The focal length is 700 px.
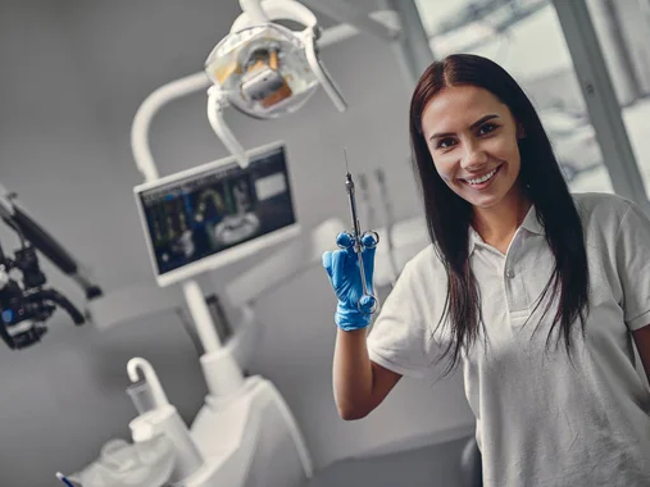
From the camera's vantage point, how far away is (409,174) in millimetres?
2195

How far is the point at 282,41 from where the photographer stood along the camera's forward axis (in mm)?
1535

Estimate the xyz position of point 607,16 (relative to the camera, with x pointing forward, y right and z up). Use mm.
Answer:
(2272, 916, 739)

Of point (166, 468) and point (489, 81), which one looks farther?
point (166, 468)

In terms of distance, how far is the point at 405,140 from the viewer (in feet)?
7.23

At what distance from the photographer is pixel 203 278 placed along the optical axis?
2086mm

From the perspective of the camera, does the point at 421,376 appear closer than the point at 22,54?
Yes

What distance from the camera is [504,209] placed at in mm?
1203

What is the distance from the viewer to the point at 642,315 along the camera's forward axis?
3.66 feet

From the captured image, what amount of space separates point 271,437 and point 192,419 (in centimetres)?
44

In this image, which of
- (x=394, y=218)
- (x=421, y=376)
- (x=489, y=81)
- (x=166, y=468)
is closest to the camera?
(x=489, y=81)

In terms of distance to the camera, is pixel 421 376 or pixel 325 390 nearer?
pixel 421 376

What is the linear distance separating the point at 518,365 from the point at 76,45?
185 cm

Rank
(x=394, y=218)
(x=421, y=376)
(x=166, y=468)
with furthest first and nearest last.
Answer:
1. (x=394, y=218)
2. (x=166, y=468)
3. (x=421, y=376)

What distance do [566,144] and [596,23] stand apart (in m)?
0.40

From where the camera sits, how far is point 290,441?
6.88 feet

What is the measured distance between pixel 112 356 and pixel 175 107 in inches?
33.2

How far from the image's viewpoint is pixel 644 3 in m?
2.25

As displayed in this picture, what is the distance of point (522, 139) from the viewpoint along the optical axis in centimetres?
117

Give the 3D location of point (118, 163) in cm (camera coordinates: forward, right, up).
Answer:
(236, -70, 27)

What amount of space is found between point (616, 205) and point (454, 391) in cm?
117

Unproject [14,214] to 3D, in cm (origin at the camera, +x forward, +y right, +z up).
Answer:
(181, -80, 7)

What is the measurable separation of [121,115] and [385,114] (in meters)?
0.89
